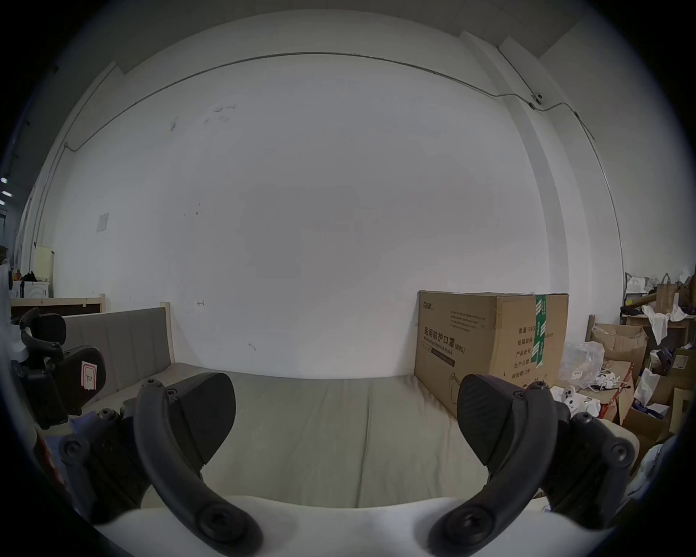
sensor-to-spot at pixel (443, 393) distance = 752 mm
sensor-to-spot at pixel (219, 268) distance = 1014 mm
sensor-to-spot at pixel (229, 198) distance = 1031 mm
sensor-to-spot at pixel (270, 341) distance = 1026 mm
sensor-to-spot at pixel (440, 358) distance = 824 mm
